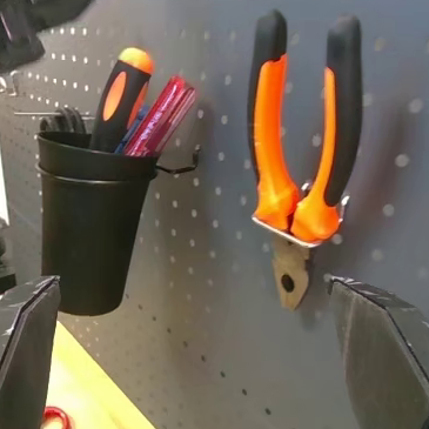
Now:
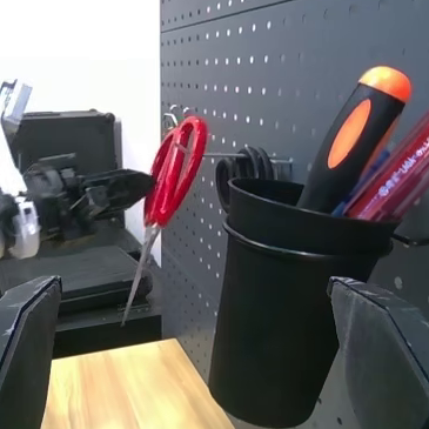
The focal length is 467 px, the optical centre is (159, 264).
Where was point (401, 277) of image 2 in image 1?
[176, 200]
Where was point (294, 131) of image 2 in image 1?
[98, 93]
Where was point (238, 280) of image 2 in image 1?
[51, 207]
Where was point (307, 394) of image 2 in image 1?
[113, 286]
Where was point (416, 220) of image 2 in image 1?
[179, 157]
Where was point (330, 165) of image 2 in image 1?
[105, 118]
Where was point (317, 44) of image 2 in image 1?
[106, 22]
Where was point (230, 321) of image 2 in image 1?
[51, 240]
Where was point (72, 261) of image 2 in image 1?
out of view
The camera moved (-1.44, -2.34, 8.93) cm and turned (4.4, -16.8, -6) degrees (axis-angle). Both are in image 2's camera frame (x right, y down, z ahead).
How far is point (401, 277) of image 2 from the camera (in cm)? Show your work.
In image 1: (176, 200)
Lens distortion: small
Corrected for the turn = (176, 200) rotated by (-4.4, 16.8, 6) degrees = (323, 243)
Disparity in x = 323 - 401 = -78 px
Pixels from centre = 323 - 159 = 164 px
Depth = (focal length * move right - pixels from centre * move ahead) / disparity = (467 * (-1.44) - 164 * 8.93) / (-78) = (-672.48 - 1464.52) / (-78) = -2137 / (-78) = 27.4 cm
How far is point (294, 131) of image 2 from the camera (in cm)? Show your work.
In image 1: (98, 93)
Lens distortion: small
Corrected for the turn = (98, 93) rotated by (-4.4, 16.8, 6) degrees = (252, 133)
Disparity in x = 252 - 294 = -42 px
Pixels from centre = 252 - 159 = 93 px
Depth = (focal length * move right - pixels from centre * move ahead) / disparity = (467 * (-1.44) - 93 * 8.93) / (-42) = (-672.48 - 830.49) / (-42) = -1502.97 / (-42) = 35.8 cm
